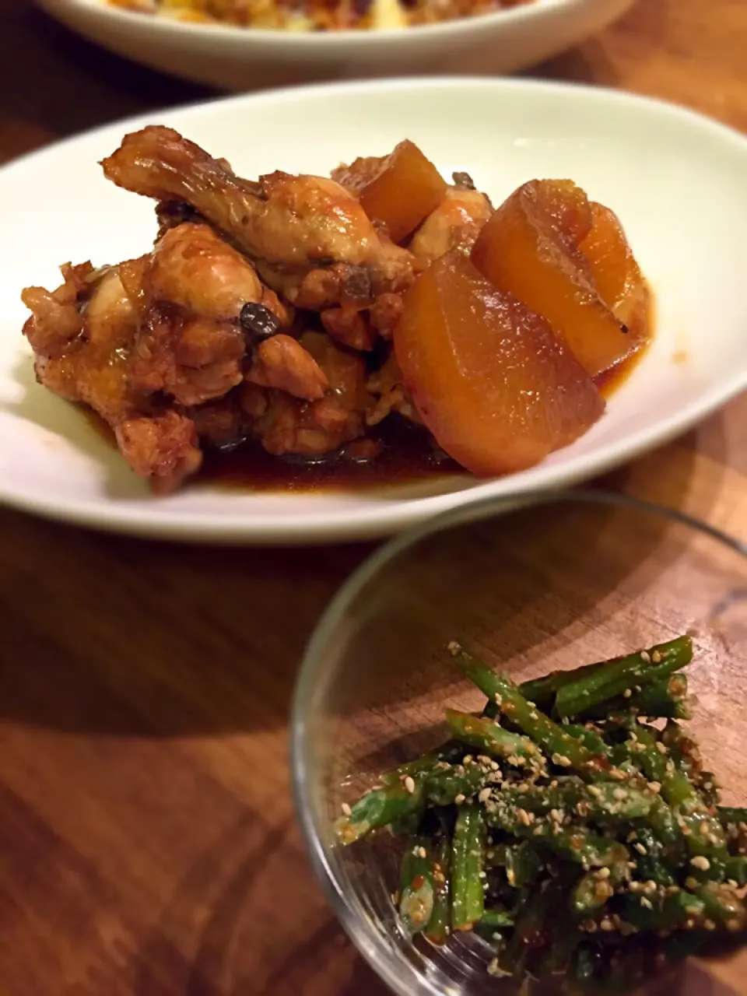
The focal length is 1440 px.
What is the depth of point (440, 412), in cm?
38.7
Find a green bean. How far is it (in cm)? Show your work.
Pixel: (582, 800)
Edge pixels: (492, 802), (655, 802)
Apparent span = 655 - 492 = 163 px
Real span ~ 3.6 cm
Distance from the camera = focal length * real span / apparent span = 1440 * 3.6 / 163 = 31.8 cm
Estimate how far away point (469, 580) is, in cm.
34.6
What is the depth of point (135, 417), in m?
0.397
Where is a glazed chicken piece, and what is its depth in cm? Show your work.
Pixel: (269, 219)
Edge pixels: (120, 148), (406, 285)
Apparent span = sqrt((406 - 120)**2 + (285 - 148)**2) = 317 px
Real span ~ 8.7 cm
Distance from the camera = focal length * real span / apparent span = 1440 * 8.7 / 317 = 39.5 cm
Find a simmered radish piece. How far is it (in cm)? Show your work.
Pixel: (488, 372)
Edge pixels: (415, 284), (554, 447)
Apparent span = sqrt((554 - 415)**2 + (447 - 284)**2) = 214 px
Real span ~ 5.7 cm
Distance from the camera = focal length * real span / apparent span = 1440 * 5.7 / 214 = 38.4 cm
